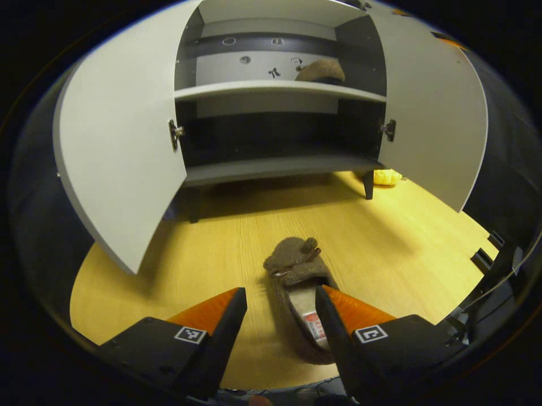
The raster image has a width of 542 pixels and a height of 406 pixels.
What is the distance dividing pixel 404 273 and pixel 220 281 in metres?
0.329

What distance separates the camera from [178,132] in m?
0.273

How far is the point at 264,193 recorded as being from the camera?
50.9 cm

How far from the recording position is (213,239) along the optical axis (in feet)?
1.162

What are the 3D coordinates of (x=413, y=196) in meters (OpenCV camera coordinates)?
(0.475, -0.027, 0.466)

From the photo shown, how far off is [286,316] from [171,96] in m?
0.438

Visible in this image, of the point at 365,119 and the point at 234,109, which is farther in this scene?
the point at 234,109

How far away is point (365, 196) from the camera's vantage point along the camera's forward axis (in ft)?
1.558

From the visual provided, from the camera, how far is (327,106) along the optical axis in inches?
20.67

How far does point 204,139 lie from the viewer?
1.703 ft

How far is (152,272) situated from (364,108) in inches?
26.40

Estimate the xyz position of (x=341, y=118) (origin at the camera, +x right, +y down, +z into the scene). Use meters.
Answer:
(0.231, -0.324, 0.512)

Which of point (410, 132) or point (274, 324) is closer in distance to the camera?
point (274, 324)

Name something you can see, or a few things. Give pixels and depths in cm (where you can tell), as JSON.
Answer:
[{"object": "floor slipper", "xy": [296, 292]}, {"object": "wood floor", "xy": [213, 253], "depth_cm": 32.1}]

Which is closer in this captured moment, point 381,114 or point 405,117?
point 405,117

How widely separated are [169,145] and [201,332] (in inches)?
11.54

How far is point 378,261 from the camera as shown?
276mm

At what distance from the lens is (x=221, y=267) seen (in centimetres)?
29.2
